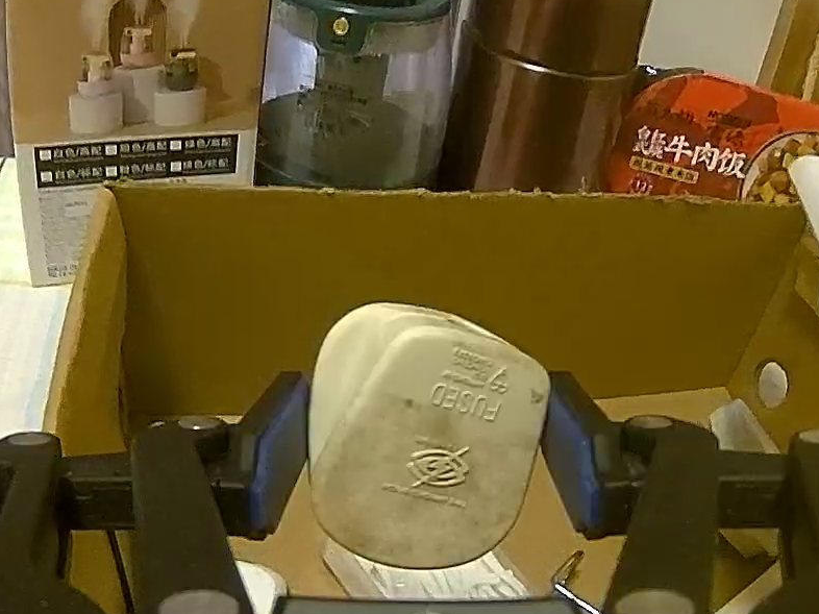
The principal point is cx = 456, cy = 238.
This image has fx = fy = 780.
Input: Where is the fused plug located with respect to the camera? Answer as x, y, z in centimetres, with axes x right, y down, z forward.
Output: 0.0, 4.2, 13.5
